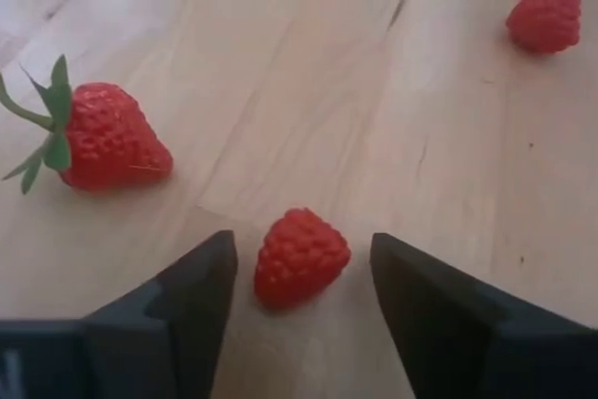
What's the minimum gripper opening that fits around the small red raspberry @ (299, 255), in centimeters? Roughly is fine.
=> 3 centimeters
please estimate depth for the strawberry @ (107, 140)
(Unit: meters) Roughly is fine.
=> 0.10 meters
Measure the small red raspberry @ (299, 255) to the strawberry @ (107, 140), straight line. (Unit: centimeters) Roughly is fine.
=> 6 centimeters
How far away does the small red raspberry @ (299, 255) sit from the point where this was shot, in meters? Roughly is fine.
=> 0.10 meters
